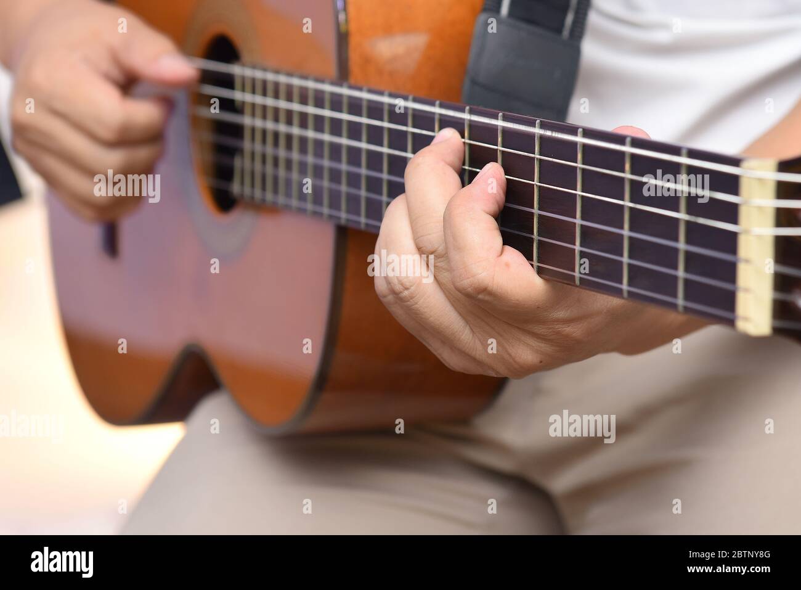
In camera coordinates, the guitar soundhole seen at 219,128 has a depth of 71.4 cm.
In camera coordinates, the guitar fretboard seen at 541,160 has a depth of 50.3 cm.
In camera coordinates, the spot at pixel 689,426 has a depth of 57.9 cm.
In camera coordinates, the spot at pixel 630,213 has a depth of 47.8 cm.
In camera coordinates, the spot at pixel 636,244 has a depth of 47.7 cm.
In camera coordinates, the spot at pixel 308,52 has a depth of 63.8 cm.
